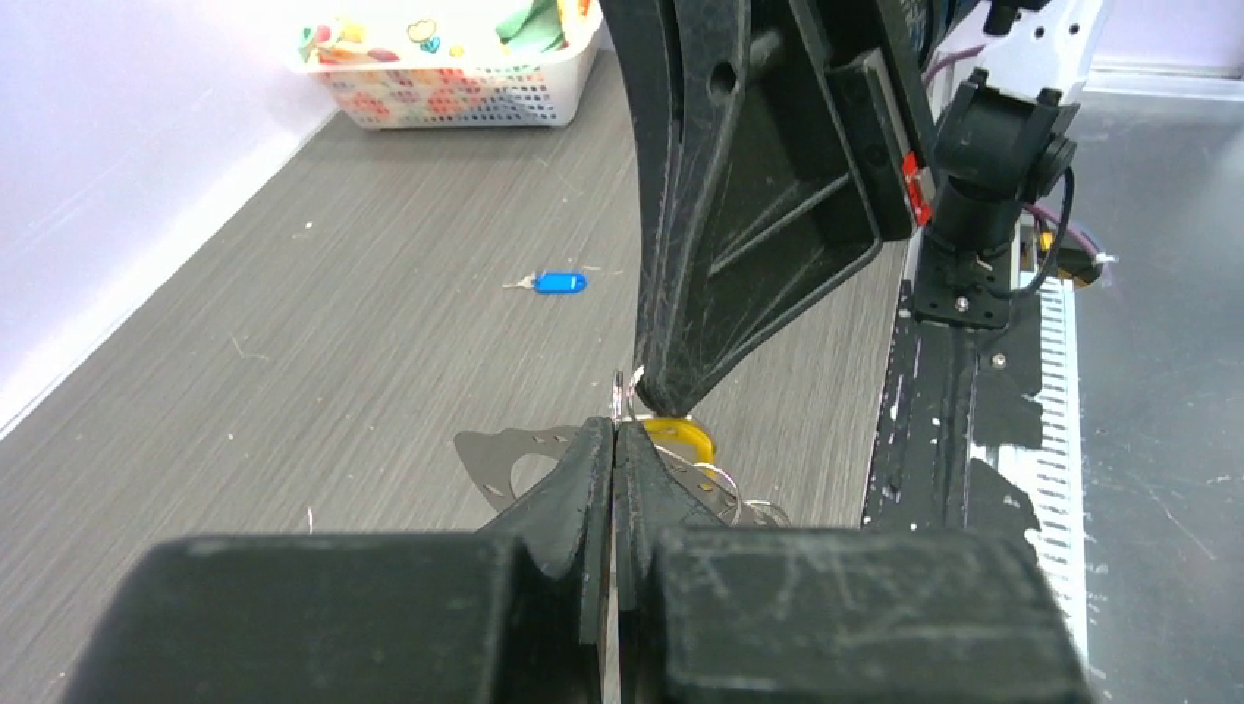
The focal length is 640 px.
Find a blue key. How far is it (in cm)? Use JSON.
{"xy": [555, 282], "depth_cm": 58.3}
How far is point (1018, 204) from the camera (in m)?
0.48
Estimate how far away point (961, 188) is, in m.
0.49
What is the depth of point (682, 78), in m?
0.16
